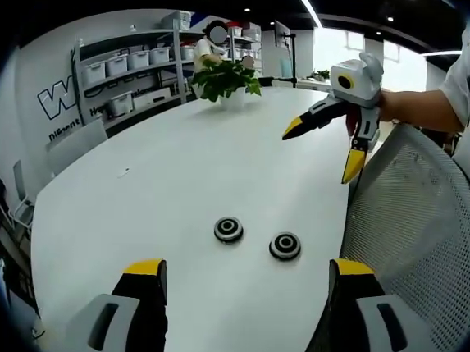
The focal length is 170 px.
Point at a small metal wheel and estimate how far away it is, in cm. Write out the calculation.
Position in the image: (228, 226)
Opposite edges: (214, 230), (242, 230)
Apparent size = 242 - 214 = 28 px
Physical size ~ 4.2 cm
Distance from the camera = focal length * physical size / apparent size = 170 * 4.2 / 28 = 25.5 cm
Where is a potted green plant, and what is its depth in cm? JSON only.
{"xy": [226, 79], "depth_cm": 74.0}
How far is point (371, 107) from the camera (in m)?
0.200
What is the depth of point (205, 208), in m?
0.312
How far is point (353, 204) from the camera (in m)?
0.328
